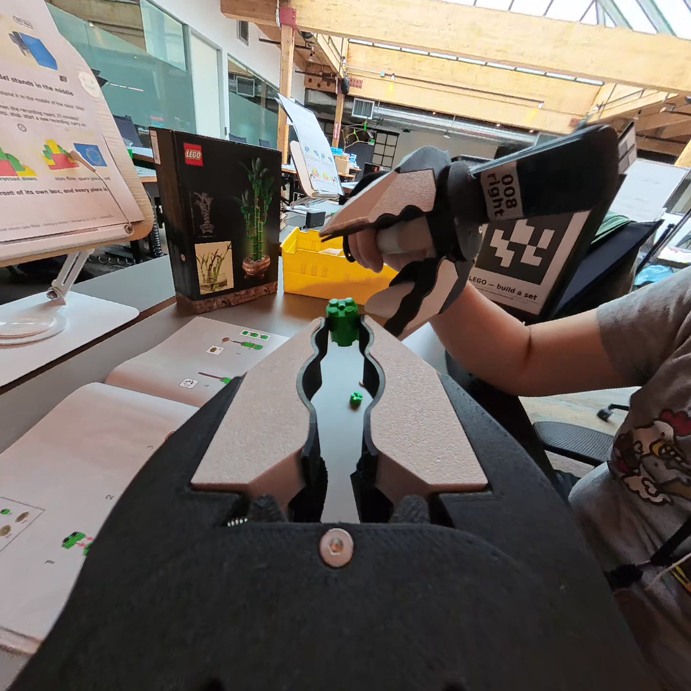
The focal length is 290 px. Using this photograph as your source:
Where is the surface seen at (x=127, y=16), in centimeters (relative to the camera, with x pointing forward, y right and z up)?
(384.5, -289.0, 437.0)

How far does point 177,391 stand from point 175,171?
0.296 meters

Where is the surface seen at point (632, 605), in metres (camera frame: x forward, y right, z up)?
(0.282, 0.279, -0.253)

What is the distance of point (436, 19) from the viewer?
4.456m

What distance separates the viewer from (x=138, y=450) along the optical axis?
0.896 ft

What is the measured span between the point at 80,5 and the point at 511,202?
588.9 centimetres

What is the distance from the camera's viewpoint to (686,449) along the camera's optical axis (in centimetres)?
27.7

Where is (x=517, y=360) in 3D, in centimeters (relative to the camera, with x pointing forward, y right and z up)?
(40.9, 24.2, -2.1)

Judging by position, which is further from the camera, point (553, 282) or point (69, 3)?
point (69, 3)

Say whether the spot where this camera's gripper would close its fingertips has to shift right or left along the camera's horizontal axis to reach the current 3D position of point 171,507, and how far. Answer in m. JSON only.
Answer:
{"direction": "left", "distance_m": 0.035}

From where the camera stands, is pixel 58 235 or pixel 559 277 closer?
pixel 58 235

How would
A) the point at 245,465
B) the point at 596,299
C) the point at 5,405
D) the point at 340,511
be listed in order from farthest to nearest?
the point at 596,299 → the point at 5,405 → the point at 340,511 → the point at 245,465

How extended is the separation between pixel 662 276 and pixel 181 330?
14.779 feet

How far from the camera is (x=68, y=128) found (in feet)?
1.125

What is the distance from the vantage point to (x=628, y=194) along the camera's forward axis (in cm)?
259.2

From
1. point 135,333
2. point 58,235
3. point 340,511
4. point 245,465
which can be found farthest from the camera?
point 135,333

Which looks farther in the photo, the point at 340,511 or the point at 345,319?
the point at 340,511

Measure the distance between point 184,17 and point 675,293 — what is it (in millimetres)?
7184

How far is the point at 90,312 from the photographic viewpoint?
0.448 m

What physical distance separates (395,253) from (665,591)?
38.8 cm

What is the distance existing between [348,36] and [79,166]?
6606mm

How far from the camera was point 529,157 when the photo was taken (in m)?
0.191

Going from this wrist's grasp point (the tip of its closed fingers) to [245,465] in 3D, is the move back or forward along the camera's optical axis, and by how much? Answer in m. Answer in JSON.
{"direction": "back", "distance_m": 0.085}

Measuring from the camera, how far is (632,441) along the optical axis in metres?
0.331

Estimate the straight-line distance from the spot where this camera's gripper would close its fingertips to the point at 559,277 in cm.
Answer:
66.9

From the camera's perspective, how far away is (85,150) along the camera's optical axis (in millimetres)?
359

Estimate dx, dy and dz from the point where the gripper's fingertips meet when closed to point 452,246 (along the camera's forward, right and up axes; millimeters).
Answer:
(63, 81, 60)
